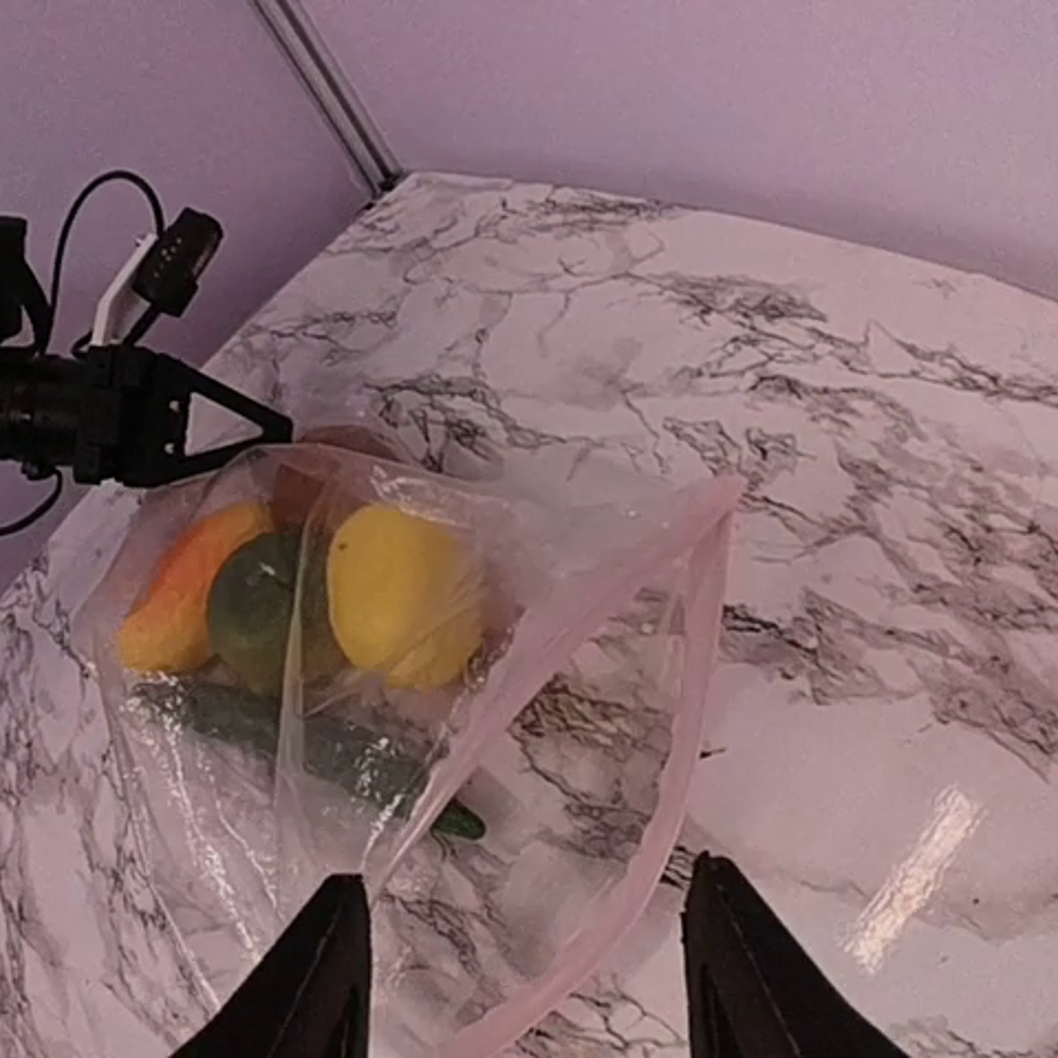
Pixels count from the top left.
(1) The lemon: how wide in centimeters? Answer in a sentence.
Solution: It measures about 6.2 cm.
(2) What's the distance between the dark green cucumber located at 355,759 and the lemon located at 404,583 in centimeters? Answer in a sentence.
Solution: That's roughly 7.6 cm.
